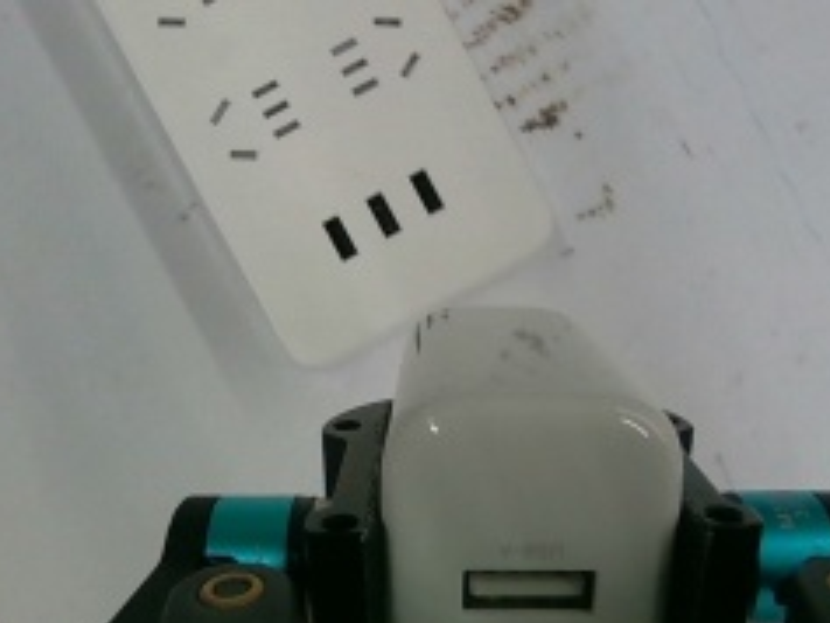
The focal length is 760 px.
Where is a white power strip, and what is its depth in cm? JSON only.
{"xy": [320, 99], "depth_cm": 21.4}
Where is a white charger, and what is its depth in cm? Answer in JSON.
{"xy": [530, 498], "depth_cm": 7.9}
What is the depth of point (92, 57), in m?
0.240
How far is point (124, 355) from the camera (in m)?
0.246
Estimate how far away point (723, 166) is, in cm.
24.7
